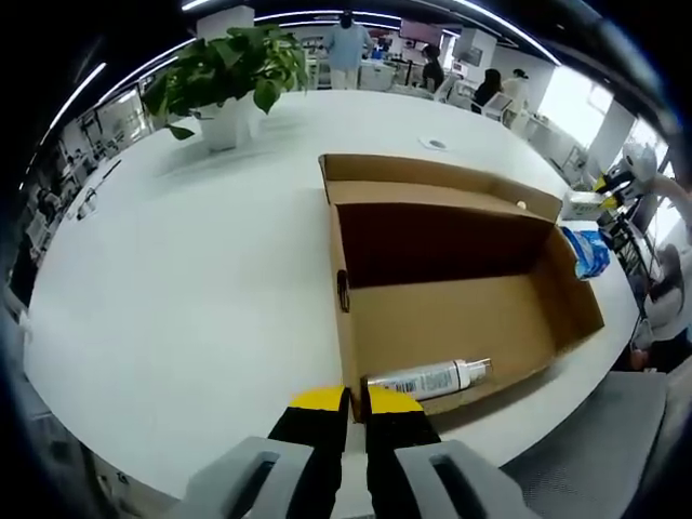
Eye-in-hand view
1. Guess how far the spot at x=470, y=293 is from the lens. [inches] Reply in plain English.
The distance from the camera to the spot at x=470, y=293 is 9.6 inches.
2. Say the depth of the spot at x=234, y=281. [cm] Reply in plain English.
From where the picture was taken, the spot at x=234, y=281 is about 22.9 centimetres away.
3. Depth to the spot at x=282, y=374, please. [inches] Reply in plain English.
From the viewpoint of this photo, the spot at x=282, y=374 is 7.4 inches away.
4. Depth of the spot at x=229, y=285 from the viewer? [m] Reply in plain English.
The depth of the spot at x=229, y=285 is 0.226 metres.
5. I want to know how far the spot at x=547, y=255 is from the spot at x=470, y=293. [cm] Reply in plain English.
The spot at x=547, y=255 and the spot at x=470, y=293 sit about 13.8 centimetres from each other.
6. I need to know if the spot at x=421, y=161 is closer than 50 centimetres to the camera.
yes
